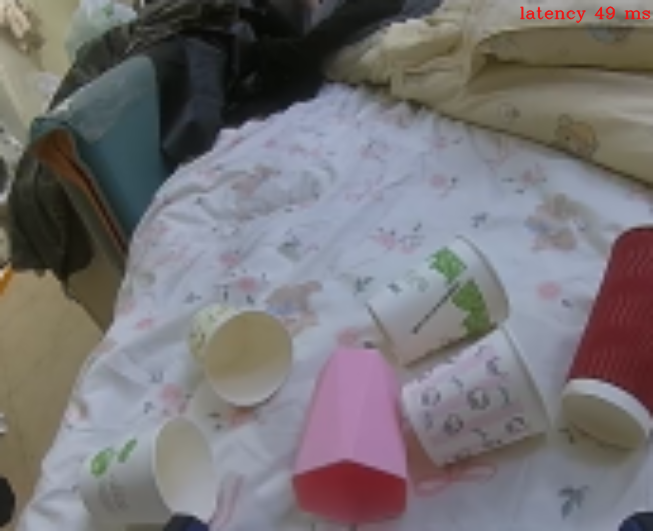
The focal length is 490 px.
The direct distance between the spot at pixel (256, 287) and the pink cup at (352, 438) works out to 0.242 m.
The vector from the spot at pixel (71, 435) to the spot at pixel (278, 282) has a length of 0.231 m.
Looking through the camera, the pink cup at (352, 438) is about 0.242 m away.
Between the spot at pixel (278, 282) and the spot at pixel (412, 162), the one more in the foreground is the spot at pixel (278, 282).
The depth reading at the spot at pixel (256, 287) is 0.460 m.
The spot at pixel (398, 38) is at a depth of 0.786 m.
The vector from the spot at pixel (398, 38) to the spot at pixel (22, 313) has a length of 1.833 m.
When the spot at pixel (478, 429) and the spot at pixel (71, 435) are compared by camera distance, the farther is the spot at pixel (71, 435).
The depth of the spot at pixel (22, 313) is 1.823 m.
